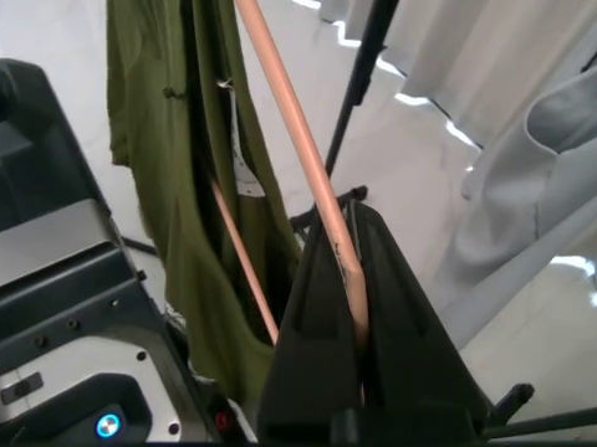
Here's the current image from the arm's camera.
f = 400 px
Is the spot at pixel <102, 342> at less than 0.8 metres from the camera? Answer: yes
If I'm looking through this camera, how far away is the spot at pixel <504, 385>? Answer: 1.045 metres
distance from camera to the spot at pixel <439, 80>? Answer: 1.522 metres
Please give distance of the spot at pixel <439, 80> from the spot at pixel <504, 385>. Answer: 1.098 metres
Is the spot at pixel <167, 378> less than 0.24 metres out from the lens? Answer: no
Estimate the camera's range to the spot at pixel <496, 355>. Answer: 1.087 metres
